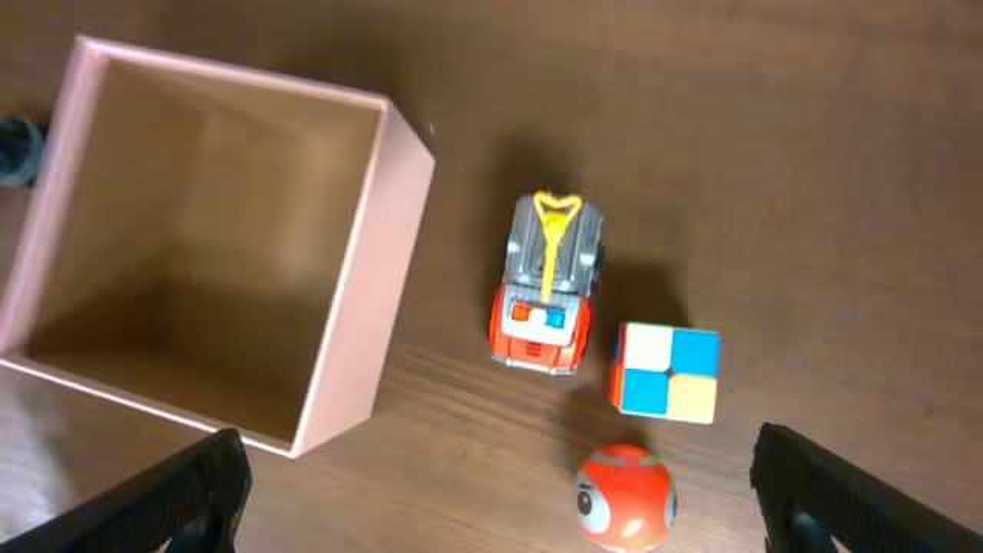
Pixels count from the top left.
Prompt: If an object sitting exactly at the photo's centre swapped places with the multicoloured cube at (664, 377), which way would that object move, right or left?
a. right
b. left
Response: a

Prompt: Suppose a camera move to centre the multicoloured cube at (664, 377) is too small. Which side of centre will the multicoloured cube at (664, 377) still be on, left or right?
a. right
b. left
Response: a

